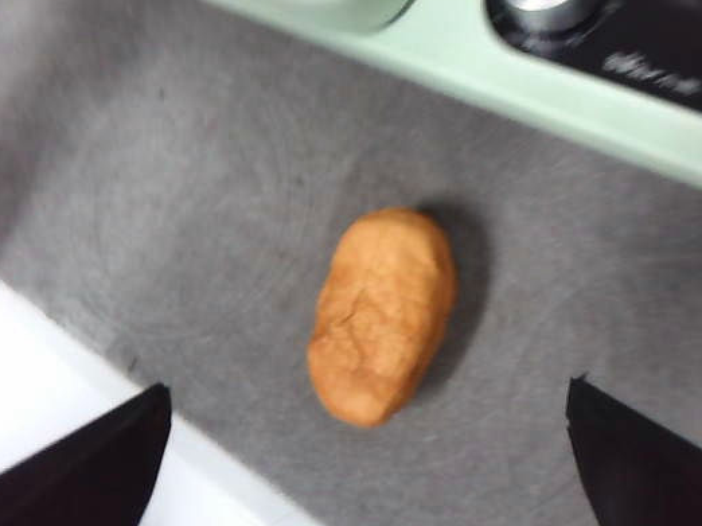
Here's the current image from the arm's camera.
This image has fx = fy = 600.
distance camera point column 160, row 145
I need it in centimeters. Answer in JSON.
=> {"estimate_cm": 35.5}
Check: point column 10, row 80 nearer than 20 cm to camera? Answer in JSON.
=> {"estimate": false}
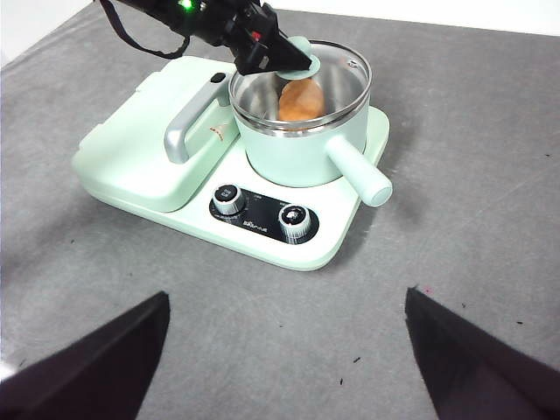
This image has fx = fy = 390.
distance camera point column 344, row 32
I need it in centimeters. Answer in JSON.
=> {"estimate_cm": 74.7}
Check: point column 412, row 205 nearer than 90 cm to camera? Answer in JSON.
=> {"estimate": true}
